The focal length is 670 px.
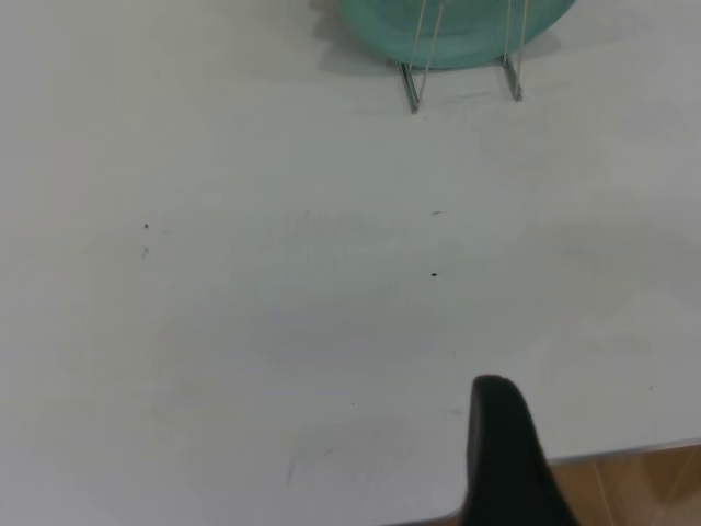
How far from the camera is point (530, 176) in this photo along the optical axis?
510 mm

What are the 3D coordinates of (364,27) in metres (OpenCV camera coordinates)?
(0.005, -0.187, 0.518)

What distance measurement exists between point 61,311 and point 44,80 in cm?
21.4

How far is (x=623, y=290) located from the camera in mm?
468

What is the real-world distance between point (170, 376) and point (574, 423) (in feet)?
0.865

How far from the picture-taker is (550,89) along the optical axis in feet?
1.793

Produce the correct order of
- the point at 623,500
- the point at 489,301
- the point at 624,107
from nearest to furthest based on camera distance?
1. the point at 623,500
2. the point at 489,301
3. the point at 624,107

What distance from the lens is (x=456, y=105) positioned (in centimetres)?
54.1

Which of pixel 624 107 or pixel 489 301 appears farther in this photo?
pixel 624 107

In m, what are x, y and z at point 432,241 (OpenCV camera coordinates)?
(0.054, -0.021, 0.488)

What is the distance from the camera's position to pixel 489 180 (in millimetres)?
510

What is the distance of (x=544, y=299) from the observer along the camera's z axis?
1.530 ft

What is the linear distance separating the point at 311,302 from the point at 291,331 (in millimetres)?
25

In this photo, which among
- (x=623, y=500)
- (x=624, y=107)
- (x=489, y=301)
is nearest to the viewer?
(x=623, y=500)

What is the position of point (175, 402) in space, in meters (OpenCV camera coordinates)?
(-0.119, 0.086, 0.439)

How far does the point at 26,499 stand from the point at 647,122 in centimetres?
51.3

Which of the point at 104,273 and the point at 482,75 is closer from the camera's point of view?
the point at 104,273

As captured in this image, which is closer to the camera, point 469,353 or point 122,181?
point 469,353

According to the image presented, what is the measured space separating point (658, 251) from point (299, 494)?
0.982 ft

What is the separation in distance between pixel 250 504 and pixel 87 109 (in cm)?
34.1

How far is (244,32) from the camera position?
57.9 cm

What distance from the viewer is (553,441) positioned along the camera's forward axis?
0.425 m

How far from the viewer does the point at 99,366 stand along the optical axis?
451 millimetres
